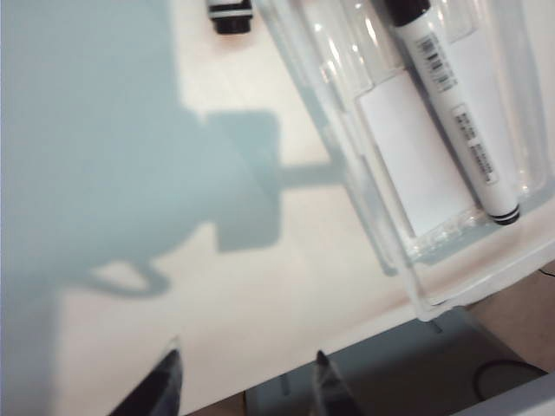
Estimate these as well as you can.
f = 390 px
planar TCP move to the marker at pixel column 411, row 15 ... right by 2 inches, then up by 3 inches
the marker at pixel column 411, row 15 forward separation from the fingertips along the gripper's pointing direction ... 4 inches
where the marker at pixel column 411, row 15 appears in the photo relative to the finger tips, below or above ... above
